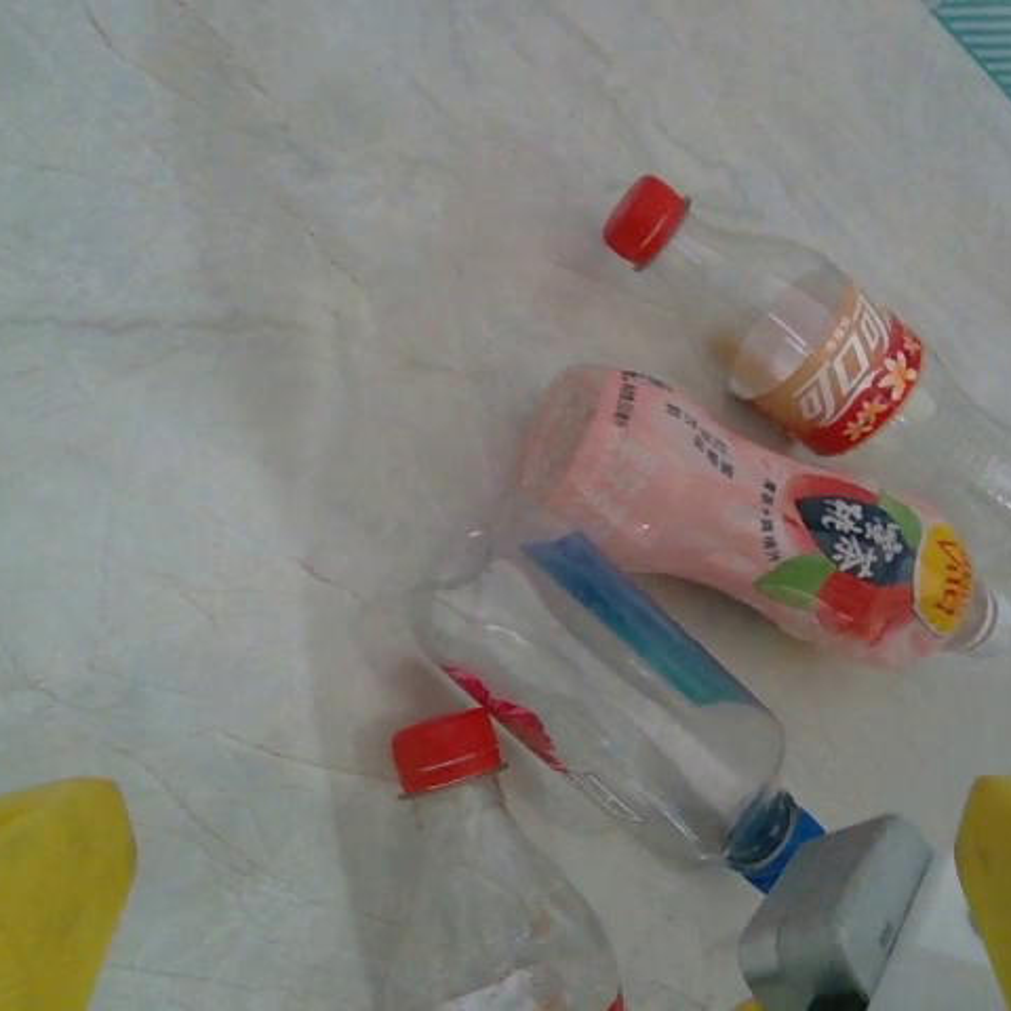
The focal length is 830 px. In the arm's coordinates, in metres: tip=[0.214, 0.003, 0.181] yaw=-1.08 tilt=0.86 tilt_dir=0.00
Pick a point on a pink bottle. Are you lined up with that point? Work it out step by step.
Pink bottle: at (740, 506)
Where the gripper would land if it went straight down: (257, 774)
Error right in the picture ≈ 0.129 m
Error up in the picture ≈ 0.080 m
Picture right, in the arm's axes = (cos(yaw), sin(yaw)) = (cos(-1.08), sin(-1.08)) = (0.471, -0.882)
Picture up, in the arm's axes = (-sin(yaw), cos(yaw)) = (0.882, 0.471)
Move = error right × picture right + error up × picture up = 0.129 × (0.471, -0.882) + 0.080 × (0.882, 0.471) = (0.131, -0.076) m
Goal = tip + move = (0.214, 0.003) + (0.131, -0.076) = (0.345, -0.073) m
Distance to move = √(0.131² + (-0.076)²) = 0.151 m
Lined up (within 0.02 m)? 0.151 ≥ 0.02, so no
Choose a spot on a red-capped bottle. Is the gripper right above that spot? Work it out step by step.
Red-capped bottle: at (824, 361)
Where the gripper would land if it went straight down: (257, 774)
Error right in the picture ≈ 0.178 m
Error up in the picture ≈ 0.143 m
Picture right, in the arm's axes = (cos(yaw), sin(yaw)) = (cos(-1.08), sin(-1.08)) = (0.471, -0.882)
Picture up, in the arm's axes = (-sin(yaw), cos(yaw)) = (0.882, 0.471)
Move = error right × picture right + error up × picture up = 0.178 × (0.471, -0.882) + 0.143 × (0.882, 0.471) = (0.210, -0.090) m
Goal = tip + move = (0.214, 0.003) + (0.210, -0.090) = (0.424, -0.087) m
Distance to move = √(0.210² + (-0.090)²) = 0.228 m
Lined up (within 0.02 m)? 0.228 ≥ 0.02, so no
